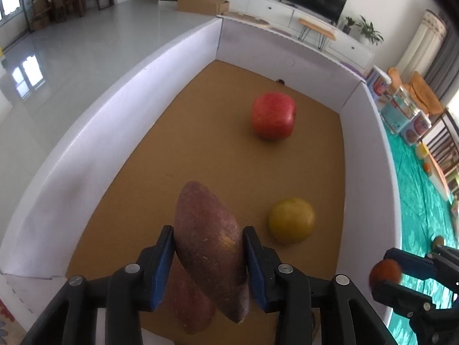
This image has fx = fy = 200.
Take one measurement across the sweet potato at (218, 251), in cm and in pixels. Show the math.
Actual size ≈ 3.4 cm
Edge pixels: (178, 257), (243, 248)
Size in the image = sqrt((243 - 178)^2 + (257 - 248)^2) = 66 px
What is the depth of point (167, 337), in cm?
14.3
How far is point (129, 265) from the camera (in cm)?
8.0
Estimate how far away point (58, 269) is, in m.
0.14
